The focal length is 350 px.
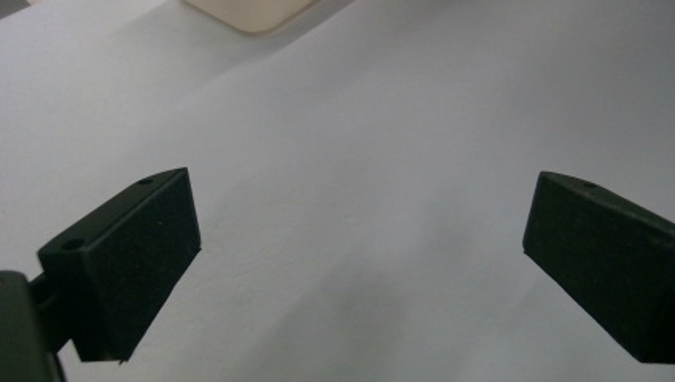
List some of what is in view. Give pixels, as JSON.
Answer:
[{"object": "tray", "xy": [247, 15]}]

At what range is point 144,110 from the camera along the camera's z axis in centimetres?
22.0

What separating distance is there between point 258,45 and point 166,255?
20.5cm

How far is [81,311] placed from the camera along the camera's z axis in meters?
0.06

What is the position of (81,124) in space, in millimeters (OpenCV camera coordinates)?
(-163, -42, 219)

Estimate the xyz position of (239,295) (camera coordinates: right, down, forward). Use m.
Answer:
(-0.041, 0.044, 0.146)

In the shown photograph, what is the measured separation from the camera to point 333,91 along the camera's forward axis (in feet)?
0.69

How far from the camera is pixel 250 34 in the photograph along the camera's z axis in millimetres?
255

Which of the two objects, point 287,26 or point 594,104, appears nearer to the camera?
point 594,104

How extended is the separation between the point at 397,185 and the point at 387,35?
12.4cm

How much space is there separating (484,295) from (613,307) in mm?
66

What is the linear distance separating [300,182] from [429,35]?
141 millimetres

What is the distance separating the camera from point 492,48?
0.715 ft

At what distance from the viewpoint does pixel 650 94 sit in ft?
0.60

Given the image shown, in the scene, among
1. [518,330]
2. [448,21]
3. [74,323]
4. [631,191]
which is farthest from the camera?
[448,21]

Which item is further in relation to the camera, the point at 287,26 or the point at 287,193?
the point at 287,26

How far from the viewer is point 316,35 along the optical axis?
245mm

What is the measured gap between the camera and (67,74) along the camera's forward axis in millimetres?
253
